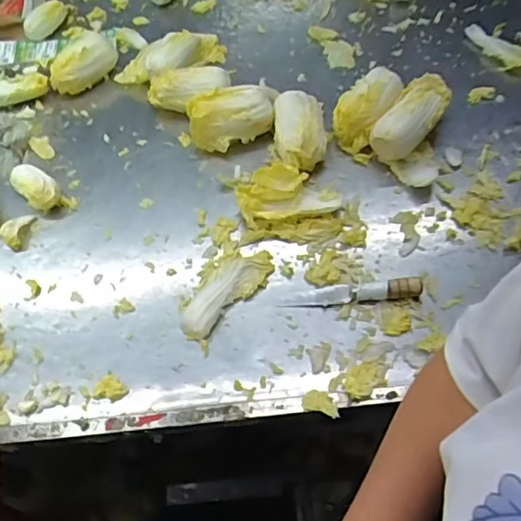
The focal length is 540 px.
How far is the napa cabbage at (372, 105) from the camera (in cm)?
90.0
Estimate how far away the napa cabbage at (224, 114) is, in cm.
91.2
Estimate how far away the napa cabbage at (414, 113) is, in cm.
87.0
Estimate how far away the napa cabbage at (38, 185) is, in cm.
88.1
